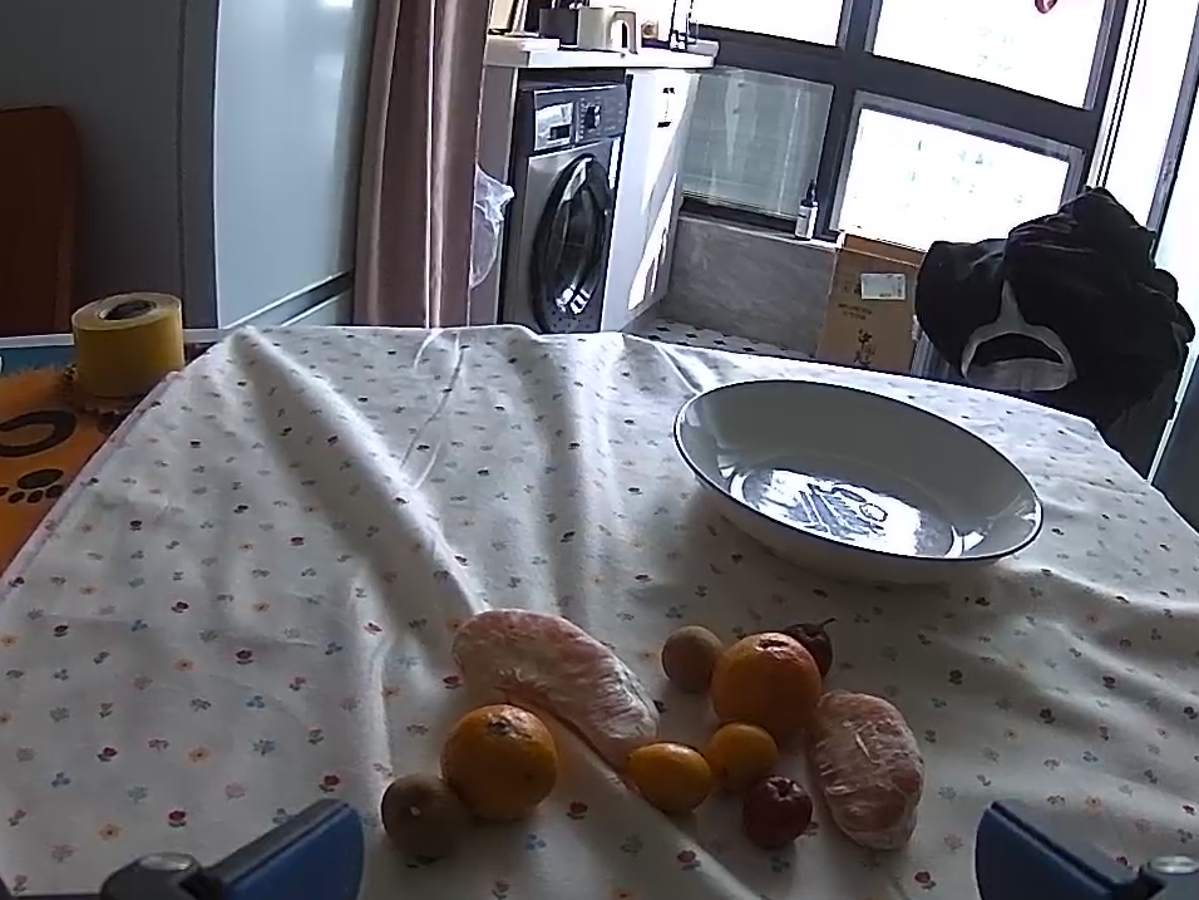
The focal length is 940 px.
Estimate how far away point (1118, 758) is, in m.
0.38
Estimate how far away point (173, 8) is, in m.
0.81
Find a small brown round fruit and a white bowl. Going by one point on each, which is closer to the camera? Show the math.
Small brown round fruit: at (422, 815), depth ≈ 27.9 cm
White bowl: at (847, 481), depth ≈ 54.6 cm
Comparison: 27.9 < 54.6
Closer: small brown round fruit
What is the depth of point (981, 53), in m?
2.44
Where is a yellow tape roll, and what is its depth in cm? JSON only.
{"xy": [129, 339], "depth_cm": 51.8}
